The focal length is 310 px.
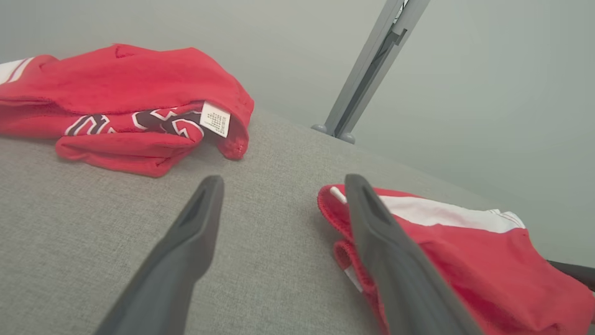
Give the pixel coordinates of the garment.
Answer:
(482, 273)

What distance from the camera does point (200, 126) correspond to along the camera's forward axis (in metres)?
0.249

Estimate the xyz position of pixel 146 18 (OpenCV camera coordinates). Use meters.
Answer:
(-0.315, -0.309, 0.606)

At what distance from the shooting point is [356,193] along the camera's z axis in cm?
9.4

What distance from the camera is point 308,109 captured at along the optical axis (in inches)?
27.70

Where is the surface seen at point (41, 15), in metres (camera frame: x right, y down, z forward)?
(-0.564, -0.332, 0.617)

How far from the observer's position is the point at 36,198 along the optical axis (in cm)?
19.8

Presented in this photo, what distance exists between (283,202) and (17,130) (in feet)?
0.711

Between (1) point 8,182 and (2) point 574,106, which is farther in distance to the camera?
(2) point 574,106

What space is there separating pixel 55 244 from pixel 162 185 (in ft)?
0.260

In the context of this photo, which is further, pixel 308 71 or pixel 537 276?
pixel 308 71

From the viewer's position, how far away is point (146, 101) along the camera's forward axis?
0.810ft

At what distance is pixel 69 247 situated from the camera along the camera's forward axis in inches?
7.27

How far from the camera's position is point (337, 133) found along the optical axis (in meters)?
0.746

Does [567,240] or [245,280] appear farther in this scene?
[567,240]

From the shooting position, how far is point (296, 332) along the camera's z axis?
201mm

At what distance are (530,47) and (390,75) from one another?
0.871 feet

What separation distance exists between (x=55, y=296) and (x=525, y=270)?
0.363 metres
